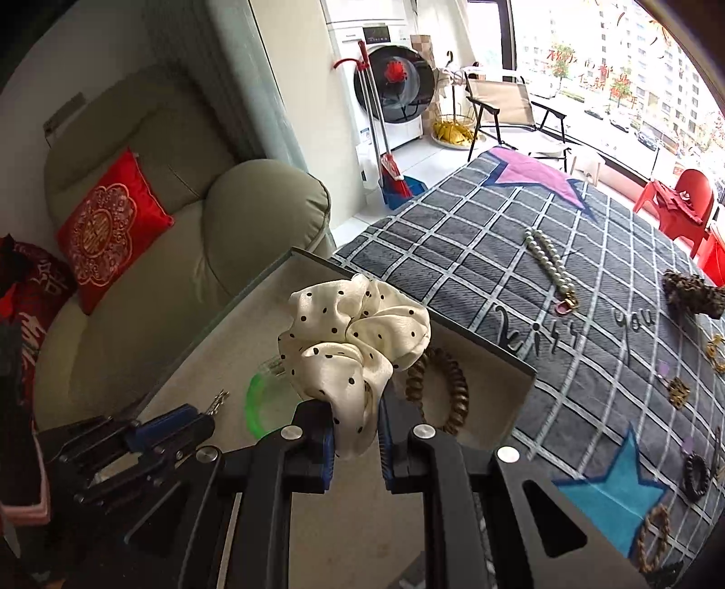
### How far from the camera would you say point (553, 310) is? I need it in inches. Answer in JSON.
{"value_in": 7}

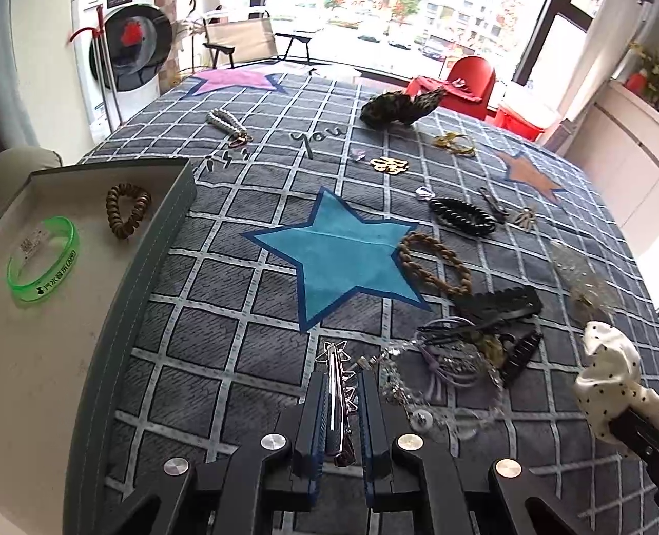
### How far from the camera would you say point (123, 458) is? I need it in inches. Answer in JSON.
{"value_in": 5}

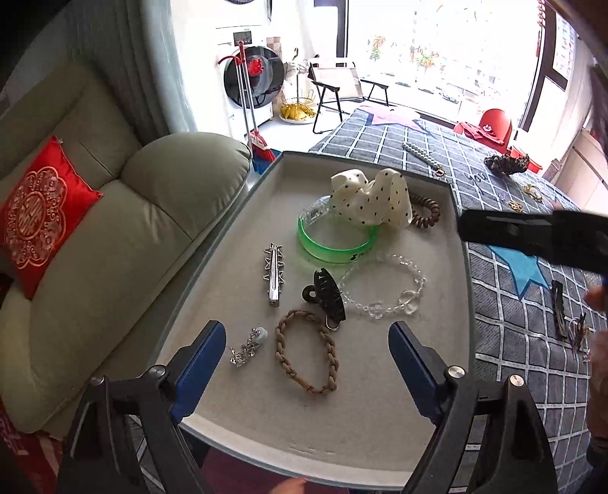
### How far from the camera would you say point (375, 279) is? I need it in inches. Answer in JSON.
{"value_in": 8}

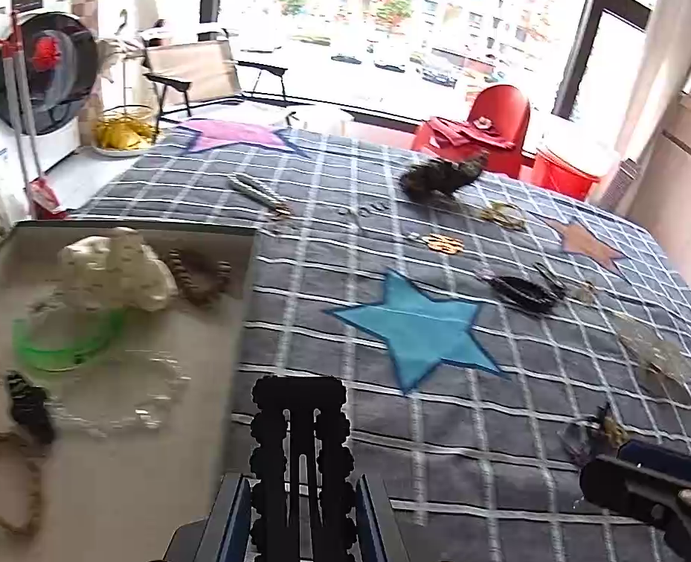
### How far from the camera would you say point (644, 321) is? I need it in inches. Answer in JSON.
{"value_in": 17}

